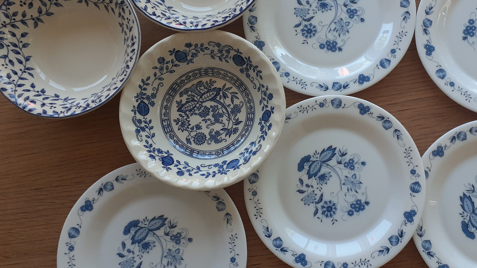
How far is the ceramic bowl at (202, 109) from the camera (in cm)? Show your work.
Endpoints: (119, 109), (284, 109)
Physical size: about 17.5 cm
Size in pixels = 284 - 119 = 165 px
Focal length: about 510 px
Distance from the camera = focal length * physical size / size in pixels = 510 * 17.5 / 165 = 54.1 cm
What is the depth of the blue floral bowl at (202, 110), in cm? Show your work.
Endpoints: (119, 110), (284, 110)
Physical size: about 17.5 cm
Size in pixels = 284 - 119 = 165 px
Distance from the camera = focal length * physical size / size in pixels = 510 * 17.5 / 165 = 54.1 cm
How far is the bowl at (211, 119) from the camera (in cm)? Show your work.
Endpoints: (118, 109), (285, 109)
Physical size: about 17.6 cm
Size in pixels = 285 - 118 = 167 px
Distance from the camera = focal length * physical size / size in pixels = 510 * 17.6 / 167 = 53.7 cm
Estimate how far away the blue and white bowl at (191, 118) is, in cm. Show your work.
Endpoints: (118, 109), (285, 109)
Physical size: about 17.6 cm
Size in pixels = 285 - 118 = 167 px
Distance from the camera = focal length * physical size / size in pixels = 510 * 17.6 / 167 = 53.7 cm
